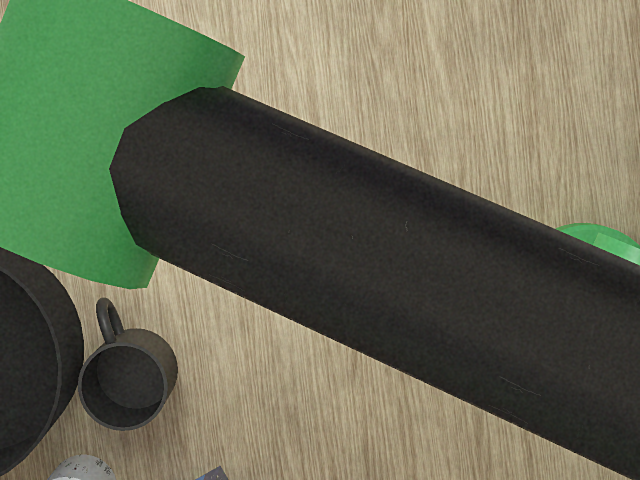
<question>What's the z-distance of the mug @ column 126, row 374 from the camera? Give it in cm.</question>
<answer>114.4</answer>
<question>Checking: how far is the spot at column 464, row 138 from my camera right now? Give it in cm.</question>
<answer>113.1</answer>
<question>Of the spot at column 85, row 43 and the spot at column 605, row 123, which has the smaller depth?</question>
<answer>spot at column 85, row 43</answer>
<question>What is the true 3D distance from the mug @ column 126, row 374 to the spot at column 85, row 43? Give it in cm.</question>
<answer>70.7</answer>
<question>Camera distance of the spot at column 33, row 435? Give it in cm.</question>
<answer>114.7</answer>
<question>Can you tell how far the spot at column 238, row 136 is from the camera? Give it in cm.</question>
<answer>47.3</answer>
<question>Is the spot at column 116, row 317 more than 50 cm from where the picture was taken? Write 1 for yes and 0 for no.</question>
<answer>1</answer>
